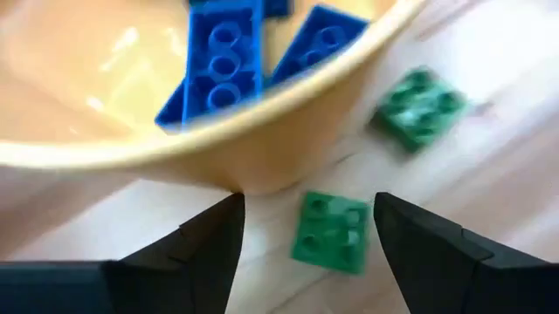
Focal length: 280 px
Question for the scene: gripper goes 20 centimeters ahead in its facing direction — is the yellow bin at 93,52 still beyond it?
no
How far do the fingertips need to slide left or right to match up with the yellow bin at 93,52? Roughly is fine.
I'd say 5 inches left.
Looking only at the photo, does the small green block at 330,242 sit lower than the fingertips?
Yes.
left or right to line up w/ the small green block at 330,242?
Right, no doubt.
